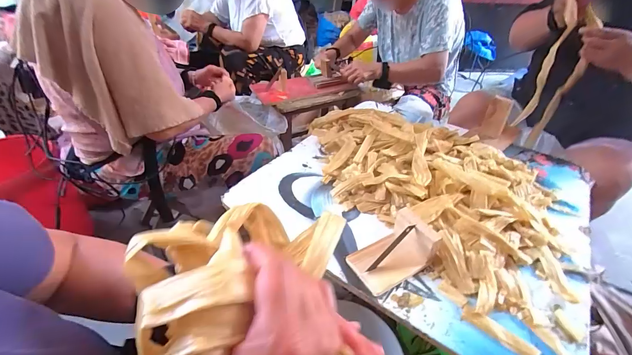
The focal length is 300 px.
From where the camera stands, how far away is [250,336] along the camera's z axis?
15.0cm

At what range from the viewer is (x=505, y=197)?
1.741ft

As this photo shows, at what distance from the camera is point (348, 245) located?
0.51 meters

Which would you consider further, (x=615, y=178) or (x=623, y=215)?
(x=623, y=215)

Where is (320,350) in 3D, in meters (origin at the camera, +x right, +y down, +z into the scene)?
(0.002, 0.091, 0.158)

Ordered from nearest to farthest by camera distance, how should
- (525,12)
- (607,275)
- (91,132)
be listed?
1. (91,132)
2. (525,12)
3. (607,275)

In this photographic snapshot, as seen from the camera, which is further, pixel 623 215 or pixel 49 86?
pixel 623 215

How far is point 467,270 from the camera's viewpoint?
17.53 inches

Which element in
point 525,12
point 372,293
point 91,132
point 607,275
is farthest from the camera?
point 607,275

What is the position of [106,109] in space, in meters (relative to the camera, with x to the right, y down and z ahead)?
(-0.467, -0.152, 0.672)

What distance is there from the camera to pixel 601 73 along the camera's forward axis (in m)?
0.81

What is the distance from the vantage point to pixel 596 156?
2.744 ft

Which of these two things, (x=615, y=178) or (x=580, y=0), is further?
(x=615, y=178)

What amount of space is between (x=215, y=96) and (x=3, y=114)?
946mm

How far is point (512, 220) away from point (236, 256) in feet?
1.61

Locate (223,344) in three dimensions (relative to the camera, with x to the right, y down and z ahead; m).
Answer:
(-0.046, 0.082, 0.149)

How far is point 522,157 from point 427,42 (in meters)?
0.62

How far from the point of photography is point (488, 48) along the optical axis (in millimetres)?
2313

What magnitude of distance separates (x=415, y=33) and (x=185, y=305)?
135.4 centimetres

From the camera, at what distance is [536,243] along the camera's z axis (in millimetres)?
498

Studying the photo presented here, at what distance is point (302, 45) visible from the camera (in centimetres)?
182.6

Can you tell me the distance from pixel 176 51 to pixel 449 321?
4.988 ft

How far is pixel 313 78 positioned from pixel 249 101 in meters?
0.28
